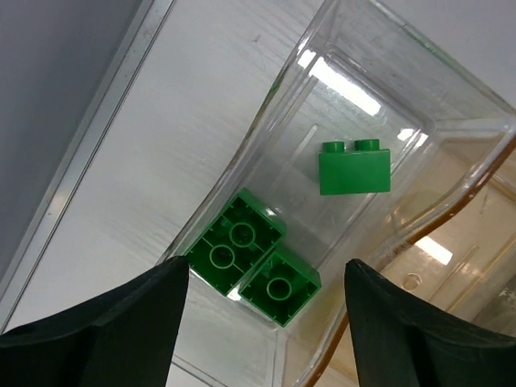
Q1. From the fingertips, how far forward (along the gripper axis) is the small green brick at pixel [285, 282] (cm)?
A1. around 1.3cm

Q2. Estimate how far the small green brick at pixel [285, 282] sits to the left or right of the gripper tips. Measure in cm.
A2. right 1.0cm

